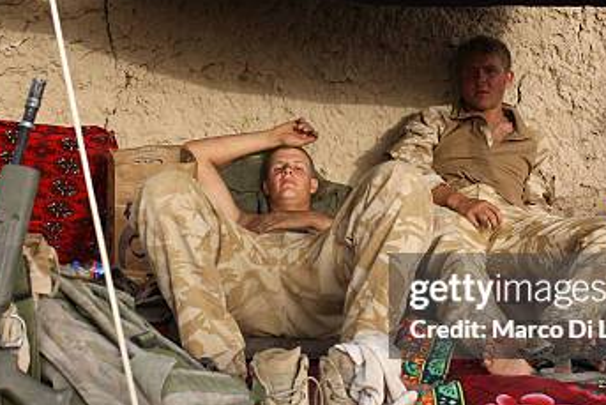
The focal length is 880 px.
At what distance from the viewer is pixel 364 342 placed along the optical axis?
239cm

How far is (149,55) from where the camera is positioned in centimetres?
362

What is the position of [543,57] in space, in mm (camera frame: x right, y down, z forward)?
(1104, -666, 4042)

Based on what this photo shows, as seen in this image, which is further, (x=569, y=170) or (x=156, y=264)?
(x=569, y=170)

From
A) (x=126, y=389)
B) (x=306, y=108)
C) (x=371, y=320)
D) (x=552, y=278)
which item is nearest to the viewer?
(x=126, y=389)

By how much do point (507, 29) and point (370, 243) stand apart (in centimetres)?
187

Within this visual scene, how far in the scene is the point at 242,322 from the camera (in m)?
2.81

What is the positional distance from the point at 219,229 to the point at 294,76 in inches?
50.5

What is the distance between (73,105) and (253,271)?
1.24 m

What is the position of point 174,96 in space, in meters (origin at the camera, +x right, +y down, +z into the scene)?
(-0.54, -0.44, 3.66)

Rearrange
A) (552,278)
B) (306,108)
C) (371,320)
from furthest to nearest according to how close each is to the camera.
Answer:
(306,108) > (552,278) > (371,320)

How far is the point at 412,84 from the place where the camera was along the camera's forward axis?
13.0 feet

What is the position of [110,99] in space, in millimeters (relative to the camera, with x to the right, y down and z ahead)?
(-787, -419, 3572)

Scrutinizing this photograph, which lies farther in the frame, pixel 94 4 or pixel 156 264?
pixel 94 4

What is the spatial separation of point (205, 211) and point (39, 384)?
1.13 metres

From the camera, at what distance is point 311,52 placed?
151 inches

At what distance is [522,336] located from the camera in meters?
2.98

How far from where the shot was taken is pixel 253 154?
11.2 feet

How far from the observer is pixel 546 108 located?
4.06m

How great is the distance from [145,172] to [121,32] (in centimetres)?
71

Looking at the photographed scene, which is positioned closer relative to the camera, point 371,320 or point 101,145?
point 371,320

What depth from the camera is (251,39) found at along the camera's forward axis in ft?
12.3

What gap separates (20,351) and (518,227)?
2.16m
